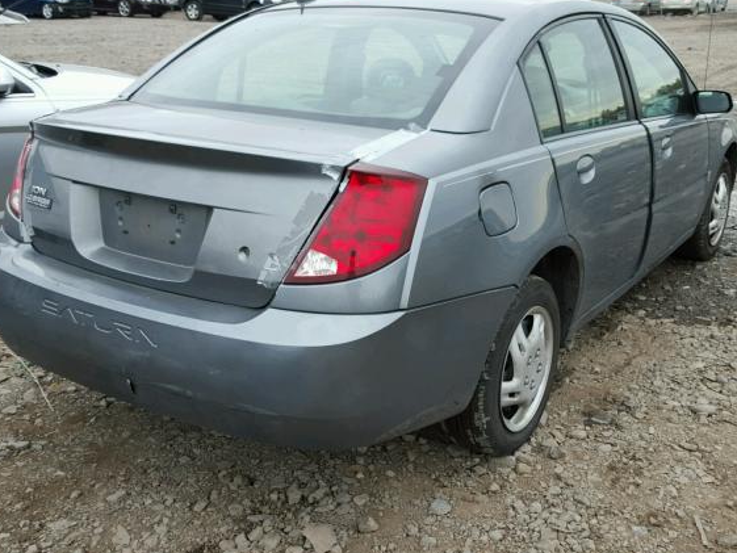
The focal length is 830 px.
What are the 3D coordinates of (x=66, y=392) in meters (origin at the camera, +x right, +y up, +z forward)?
(-1.25, -0.48, 3.48)

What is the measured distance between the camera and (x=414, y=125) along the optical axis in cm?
258

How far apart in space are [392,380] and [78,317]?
3.18 feet

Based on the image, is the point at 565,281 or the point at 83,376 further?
the point at 565,281

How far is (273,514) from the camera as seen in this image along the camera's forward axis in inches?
107

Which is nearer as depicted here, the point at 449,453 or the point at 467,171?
the point at 467,171

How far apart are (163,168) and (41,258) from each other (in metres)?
0.62

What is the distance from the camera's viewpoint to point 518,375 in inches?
115

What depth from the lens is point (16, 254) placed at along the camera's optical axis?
2809 mm

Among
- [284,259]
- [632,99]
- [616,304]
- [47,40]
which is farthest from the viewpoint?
[47,40]

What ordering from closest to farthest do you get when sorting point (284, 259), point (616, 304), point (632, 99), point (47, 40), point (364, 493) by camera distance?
point (284, 259) < point (364, 493) < point (632, 99) < point (616, 304) < point (47, 40)

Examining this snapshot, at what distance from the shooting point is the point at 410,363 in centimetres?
233

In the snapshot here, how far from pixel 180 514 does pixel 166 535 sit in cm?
11

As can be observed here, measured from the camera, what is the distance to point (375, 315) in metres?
2.23

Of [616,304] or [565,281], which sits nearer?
[565,281]

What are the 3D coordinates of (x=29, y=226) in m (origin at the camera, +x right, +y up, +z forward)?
(-1.13, 0.17, 2.81)

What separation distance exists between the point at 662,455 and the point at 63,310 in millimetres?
2148

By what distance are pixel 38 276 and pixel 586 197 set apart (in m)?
1.92

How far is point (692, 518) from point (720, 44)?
22312mm

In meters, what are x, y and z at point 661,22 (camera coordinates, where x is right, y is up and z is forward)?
(11.31, 9.79, 32.06)

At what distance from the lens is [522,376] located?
2941 mm

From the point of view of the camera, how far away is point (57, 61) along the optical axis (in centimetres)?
1657

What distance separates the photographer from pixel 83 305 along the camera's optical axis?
2499 millimetres
